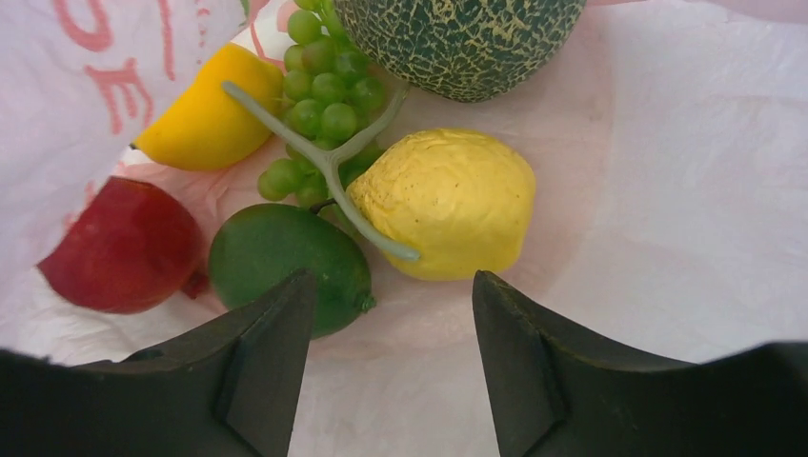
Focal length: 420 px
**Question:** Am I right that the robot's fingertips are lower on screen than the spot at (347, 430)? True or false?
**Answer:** False.

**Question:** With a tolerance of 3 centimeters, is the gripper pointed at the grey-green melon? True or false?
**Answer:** False

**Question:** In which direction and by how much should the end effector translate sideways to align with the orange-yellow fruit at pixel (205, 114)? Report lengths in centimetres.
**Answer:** Looks like 9.6 centimeters left.

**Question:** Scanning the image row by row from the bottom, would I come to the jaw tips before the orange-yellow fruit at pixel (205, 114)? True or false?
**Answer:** True.

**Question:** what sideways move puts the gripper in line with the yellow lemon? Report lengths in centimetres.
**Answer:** That's 2.2 centimeters right.

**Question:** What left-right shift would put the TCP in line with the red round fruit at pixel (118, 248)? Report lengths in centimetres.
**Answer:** Roughly 13.2 centimeters left.

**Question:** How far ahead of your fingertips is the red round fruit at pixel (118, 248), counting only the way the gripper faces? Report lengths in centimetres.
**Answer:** That'd be 3.7 centimeters.

